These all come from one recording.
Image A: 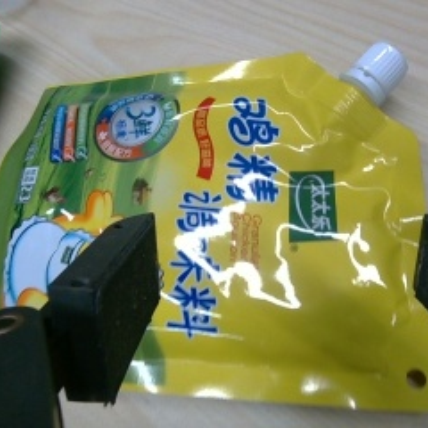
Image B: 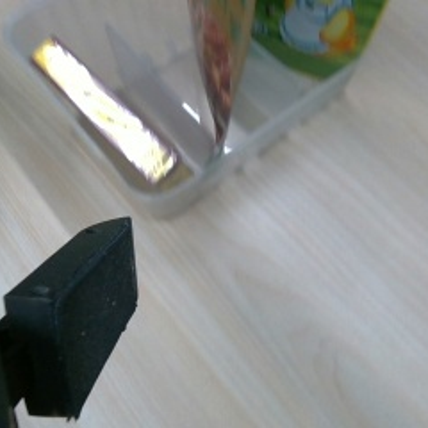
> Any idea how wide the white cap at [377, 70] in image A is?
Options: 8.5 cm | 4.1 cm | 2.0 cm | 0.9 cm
2.0 cm
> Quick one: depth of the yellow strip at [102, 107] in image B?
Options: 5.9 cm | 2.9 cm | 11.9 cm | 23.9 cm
23.9 cm
